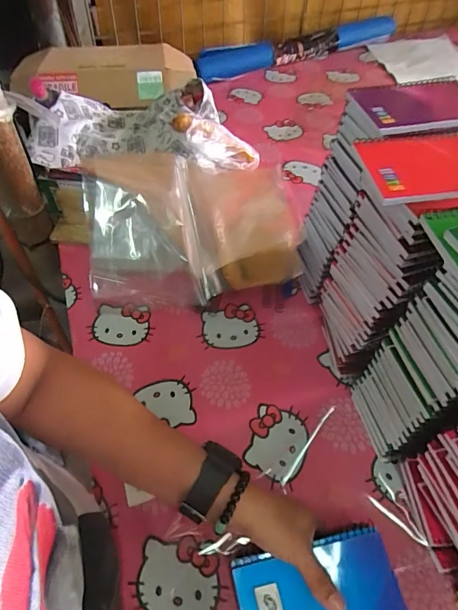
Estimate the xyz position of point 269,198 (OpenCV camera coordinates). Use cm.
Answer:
(6.3, -16.7, 65.8)

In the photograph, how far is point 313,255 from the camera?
566 mm

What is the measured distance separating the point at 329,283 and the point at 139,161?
36.9 centimetres

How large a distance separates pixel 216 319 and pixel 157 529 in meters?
0.278

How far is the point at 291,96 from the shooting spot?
100.6 centimetres

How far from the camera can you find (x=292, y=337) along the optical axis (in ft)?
1.876

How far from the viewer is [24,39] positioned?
2.925ft

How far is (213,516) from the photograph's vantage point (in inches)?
13.31

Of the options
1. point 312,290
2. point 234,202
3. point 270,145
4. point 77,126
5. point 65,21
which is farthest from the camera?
point 65,21

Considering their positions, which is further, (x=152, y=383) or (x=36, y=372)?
(x=152, y=383)

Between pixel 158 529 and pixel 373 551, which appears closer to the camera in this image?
pixel 373 551

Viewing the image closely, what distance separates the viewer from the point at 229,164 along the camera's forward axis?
780 millimetres

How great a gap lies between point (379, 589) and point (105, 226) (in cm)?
55.9

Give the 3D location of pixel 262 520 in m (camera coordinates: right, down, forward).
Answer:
(0.028, 0.180, 0.336)

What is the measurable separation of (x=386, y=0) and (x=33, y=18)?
941mm

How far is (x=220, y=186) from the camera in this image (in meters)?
0.731

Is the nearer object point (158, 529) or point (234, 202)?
point (158, 529)

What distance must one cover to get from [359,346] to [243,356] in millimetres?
148

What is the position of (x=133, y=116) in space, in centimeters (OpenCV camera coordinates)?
(-19.3, -37.8, 82.8)

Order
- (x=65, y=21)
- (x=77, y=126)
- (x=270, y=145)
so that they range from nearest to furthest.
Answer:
(x=77, y=126), (x=270, y=145), (x=65, y=21)

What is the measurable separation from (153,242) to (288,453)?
1.136 feet

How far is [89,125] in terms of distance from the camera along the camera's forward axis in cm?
76.3

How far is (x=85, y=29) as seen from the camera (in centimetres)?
97.8
